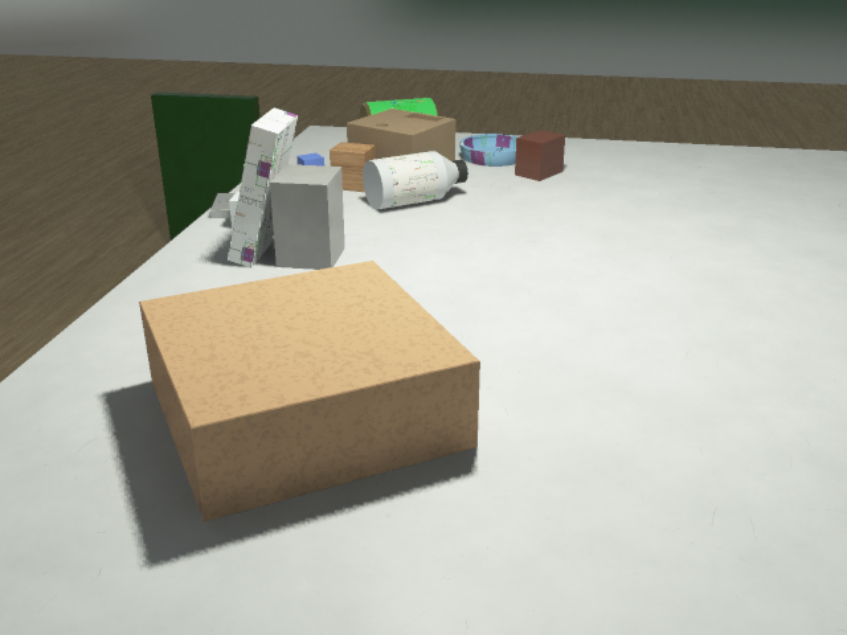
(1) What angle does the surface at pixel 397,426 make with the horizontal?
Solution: 90 deg
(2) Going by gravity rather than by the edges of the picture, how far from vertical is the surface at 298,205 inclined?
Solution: 0 deg
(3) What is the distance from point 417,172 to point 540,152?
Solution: 20 cm
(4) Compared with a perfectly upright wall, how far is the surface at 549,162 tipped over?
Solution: 0 deg
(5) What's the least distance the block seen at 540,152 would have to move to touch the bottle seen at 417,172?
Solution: 11 cm
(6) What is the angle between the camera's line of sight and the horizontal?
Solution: 27 deg
